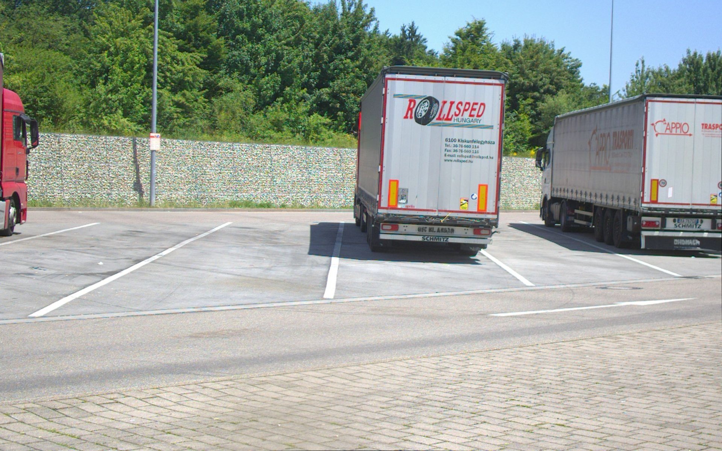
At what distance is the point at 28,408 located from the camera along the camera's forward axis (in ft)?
26.1

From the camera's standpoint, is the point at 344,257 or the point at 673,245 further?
the point at 673,245

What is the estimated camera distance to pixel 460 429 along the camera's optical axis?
7.81 metres

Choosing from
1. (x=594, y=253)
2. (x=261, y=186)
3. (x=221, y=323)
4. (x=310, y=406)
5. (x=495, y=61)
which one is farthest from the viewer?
(x=495, y=61)

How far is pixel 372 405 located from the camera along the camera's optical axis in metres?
8.50

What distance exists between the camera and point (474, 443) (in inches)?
293

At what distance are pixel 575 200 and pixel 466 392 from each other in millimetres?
34525

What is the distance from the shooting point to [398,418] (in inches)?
321

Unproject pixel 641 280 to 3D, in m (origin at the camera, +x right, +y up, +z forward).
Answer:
(5.38, -1.14, 24.50)

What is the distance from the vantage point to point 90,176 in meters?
46.6

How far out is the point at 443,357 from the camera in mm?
10744

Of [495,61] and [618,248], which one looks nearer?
[618,248]

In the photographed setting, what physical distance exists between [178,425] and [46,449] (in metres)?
0.97

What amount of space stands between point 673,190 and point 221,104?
1033 inches

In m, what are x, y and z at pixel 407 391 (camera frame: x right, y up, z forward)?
(0.35, -1.21, 9.15)

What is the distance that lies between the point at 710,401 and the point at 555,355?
2.28 m

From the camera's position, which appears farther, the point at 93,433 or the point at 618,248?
the point at 618,248

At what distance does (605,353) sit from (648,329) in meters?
3.60

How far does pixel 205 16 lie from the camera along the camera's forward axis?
56.2 meters

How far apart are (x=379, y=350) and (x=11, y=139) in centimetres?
1795

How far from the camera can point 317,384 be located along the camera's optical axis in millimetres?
9288

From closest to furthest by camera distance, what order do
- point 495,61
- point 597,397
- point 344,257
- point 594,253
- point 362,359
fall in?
point 597,397 → point 362,359 → point 344,257 → point 594,253 → point 495,61

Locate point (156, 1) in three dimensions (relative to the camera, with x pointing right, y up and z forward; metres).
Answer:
(-8.81, 9.47, 56.03)
